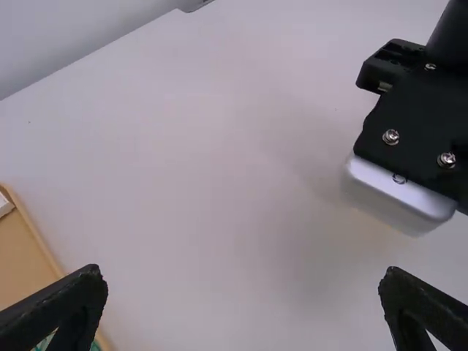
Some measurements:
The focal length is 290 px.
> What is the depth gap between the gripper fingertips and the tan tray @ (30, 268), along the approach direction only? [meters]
Approximately 0.113 m
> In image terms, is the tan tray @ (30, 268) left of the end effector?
Yes
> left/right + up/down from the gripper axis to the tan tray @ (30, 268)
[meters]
0.180 m to the left, 0.103 m down
